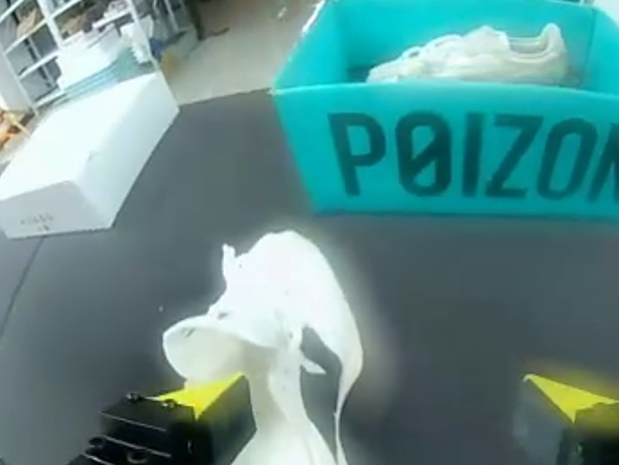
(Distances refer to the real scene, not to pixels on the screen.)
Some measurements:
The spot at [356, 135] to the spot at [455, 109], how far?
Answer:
I get 9.0 centimeters.
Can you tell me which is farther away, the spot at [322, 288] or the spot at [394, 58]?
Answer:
Probably the spot at [394, 58].
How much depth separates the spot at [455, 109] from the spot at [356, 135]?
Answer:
Around 4.7 centimeters, I think.
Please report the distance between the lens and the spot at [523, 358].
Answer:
About 26.9 centimeters from the camera.
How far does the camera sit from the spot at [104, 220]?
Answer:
Its depth is about 51.7 centimeters.
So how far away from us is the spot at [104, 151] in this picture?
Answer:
About 50.6 centimeters.
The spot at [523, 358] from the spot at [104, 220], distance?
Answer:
It's about 56.6 centimeters.
